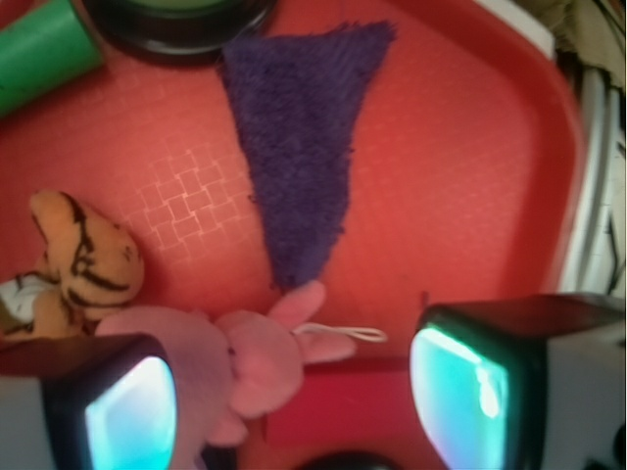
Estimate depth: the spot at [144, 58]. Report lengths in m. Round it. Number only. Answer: 0.13
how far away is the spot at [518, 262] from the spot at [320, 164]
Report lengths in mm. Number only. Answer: 122
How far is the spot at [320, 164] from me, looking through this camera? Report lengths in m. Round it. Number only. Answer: 0.13
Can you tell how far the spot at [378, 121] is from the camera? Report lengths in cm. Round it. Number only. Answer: 15
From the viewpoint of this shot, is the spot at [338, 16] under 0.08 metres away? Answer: No.
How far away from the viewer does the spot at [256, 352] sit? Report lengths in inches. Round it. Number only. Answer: 4
